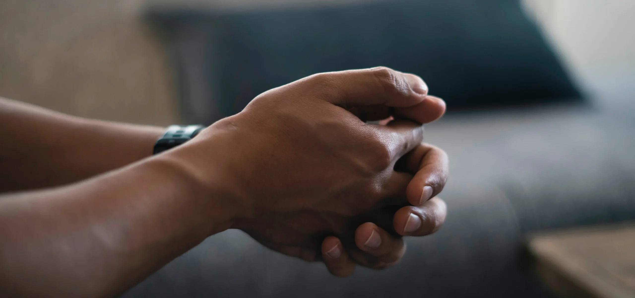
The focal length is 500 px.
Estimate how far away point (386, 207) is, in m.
0.344
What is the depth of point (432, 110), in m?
0.344
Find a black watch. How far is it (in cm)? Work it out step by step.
Location: (176, 136)
Opposite edges: (154, 147), (202, 125)
Size in pixels = sqrt((202 - 154)^2 + (147 - 125)^2) = 53 px
True size ≈ 3.6 cm
Distance from the camera = focal length * true size / size in pixels = 500 * 3.6 / 53 = 34.0 cm
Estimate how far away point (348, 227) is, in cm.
33.4
